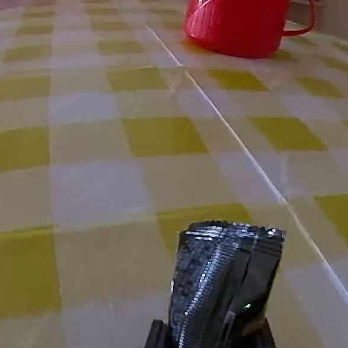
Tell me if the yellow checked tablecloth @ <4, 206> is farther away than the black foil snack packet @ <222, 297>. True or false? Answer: True
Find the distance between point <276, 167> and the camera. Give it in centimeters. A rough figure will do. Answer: ~26 cm
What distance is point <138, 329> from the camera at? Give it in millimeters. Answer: ~148 mm
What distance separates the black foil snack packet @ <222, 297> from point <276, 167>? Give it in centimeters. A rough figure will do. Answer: ~18 cm
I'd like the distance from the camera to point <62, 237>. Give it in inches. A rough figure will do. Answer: ~7 in
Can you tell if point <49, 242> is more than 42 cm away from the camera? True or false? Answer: False
